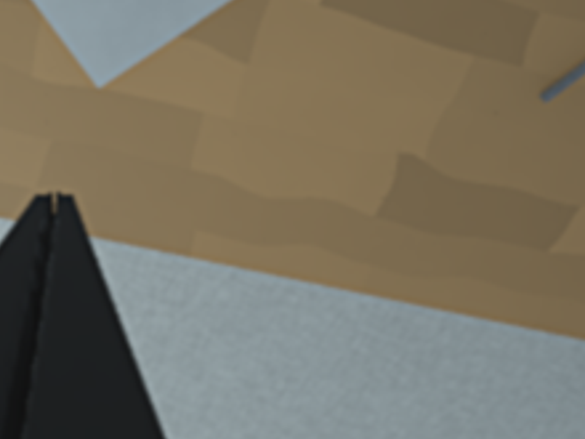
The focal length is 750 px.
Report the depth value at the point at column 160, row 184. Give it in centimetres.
46.1

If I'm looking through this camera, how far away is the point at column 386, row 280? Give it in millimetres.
532

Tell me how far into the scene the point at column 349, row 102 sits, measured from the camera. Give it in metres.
0.463

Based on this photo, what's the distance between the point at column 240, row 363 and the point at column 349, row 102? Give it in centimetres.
20.0

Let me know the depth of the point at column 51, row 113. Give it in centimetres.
42.3

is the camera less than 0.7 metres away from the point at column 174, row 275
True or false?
True.

